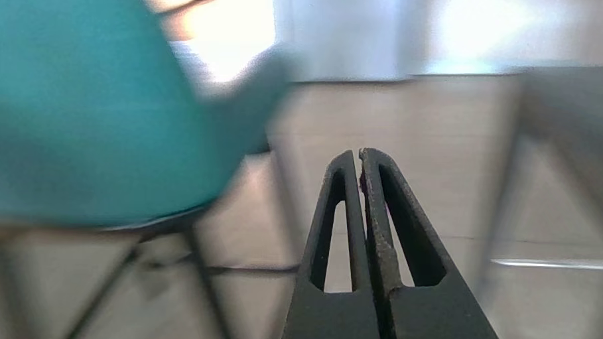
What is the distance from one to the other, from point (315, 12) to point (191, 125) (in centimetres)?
174.2

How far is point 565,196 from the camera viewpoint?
4.026 feet

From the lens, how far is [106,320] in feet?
3.31

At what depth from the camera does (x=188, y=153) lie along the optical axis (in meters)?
0.40

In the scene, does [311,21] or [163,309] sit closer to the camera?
[163,309]

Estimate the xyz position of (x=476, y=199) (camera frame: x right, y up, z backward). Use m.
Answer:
(0.538, -0.092, -1.274)

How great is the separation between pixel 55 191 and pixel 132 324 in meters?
0.72

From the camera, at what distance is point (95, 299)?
1031 millimetres

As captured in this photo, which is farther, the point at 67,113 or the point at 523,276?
the point at 523,276

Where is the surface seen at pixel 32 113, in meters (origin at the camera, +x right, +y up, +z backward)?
(-0.193, 0.040, -0.318)

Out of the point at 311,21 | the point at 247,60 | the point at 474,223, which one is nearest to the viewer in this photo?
the point at 247,60

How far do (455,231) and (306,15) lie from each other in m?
1.29

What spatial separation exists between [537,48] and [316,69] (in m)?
1.08

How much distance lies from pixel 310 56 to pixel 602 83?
5.513ft

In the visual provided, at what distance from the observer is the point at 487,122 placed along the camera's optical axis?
5.481ft

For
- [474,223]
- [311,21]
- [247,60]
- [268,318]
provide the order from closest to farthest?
[247,60], [268,318], [474,223], [311,21]

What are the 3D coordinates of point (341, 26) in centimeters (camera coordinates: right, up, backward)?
(19.0, 66.9, -199.8)

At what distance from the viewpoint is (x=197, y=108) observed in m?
0.40

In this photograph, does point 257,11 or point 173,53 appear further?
point 257,11

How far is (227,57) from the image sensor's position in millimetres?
593

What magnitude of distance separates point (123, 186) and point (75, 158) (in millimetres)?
45

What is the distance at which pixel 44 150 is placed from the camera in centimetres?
34.2

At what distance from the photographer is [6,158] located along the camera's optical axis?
0.35 metres
